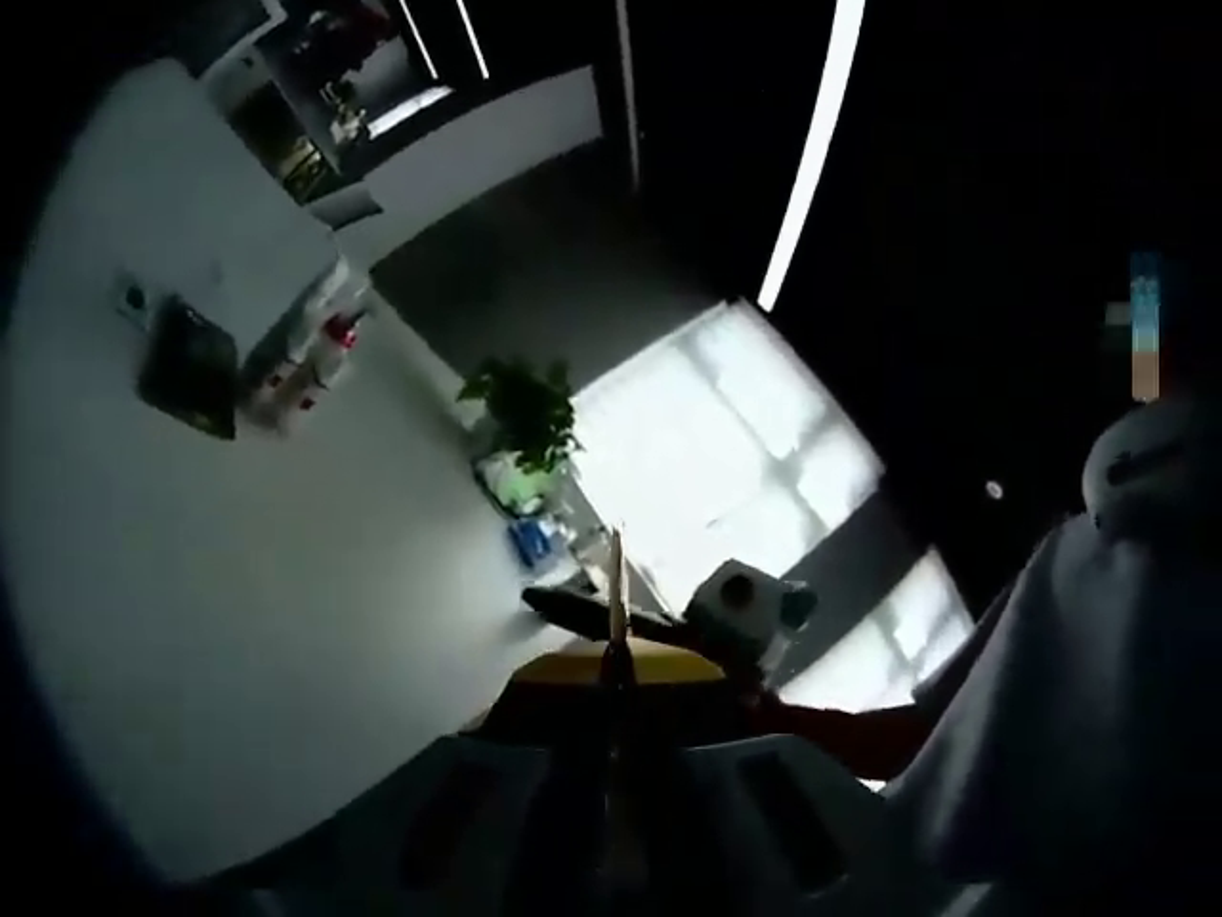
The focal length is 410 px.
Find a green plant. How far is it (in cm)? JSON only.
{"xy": [527, 402], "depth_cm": 115.3}
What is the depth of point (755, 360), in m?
2.797
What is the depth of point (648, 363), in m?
2.836
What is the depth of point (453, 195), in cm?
233.1
